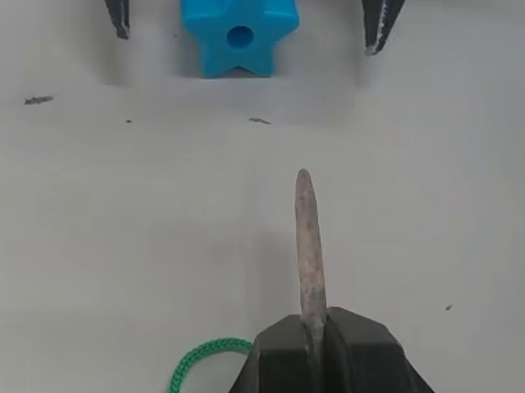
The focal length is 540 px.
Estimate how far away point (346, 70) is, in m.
0.16
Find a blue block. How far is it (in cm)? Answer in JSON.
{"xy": [237, 8], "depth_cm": 13.9}
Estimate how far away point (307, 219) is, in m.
0.11
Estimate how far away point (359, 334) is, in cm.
7.9
